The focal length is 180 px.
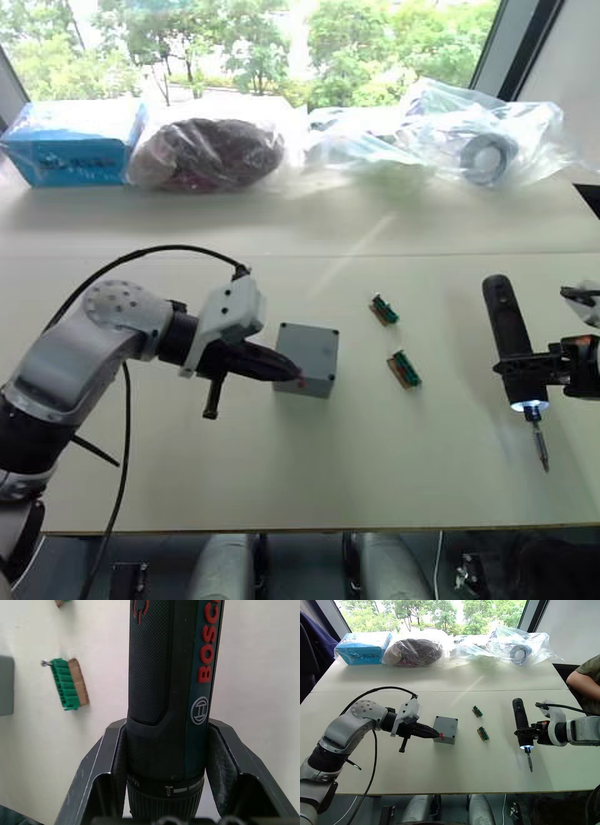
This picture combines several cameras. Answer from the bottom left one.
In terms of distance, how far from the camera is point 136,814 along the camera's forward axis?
87 mm

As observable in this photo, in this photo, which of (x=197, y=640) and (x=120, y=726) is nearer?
(x=197, y=640)

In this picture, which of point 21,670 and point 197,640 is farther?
point 21,670

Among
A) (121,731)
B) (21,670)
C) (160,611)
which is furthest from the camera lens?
(21,670)

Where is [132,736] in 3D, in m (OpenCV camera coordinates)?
(-0.007, 0.010, 0.075)

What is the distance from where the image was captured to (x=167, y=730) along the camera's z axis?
0.069 meters

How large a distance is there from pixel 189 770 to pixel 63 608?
0.182 metres

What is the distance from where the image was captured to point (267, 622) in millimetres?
98

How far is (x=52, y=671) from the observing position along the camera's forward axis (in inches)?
6.40

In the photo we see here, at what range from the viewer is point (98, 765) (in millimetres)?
62

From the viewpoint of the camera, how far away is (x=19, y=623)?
0.650 feet

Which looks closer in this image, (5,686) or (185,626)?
(185,626)

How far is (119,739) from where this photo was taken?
0.075m

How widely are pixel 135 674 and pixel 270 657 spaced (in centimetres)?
8.1

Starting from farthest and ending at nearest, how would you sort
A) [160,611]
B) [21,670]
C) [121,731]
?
[21,670]
[121,731]
[160,611]

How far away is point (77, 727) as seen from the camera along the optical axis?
0.183 m

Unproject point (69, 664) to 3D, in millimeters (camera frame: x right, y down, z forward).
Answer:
(-74, -43, 167)

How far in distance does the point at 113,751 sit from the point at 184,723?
29 mm

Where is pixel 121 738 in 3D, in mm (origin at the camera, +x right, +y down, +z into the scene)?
(-12, 11, 76)

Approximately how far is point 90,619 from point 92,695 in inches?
2.62

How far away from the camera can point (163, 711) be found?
0.067m

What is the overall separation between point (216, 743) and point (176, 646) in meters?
0.042
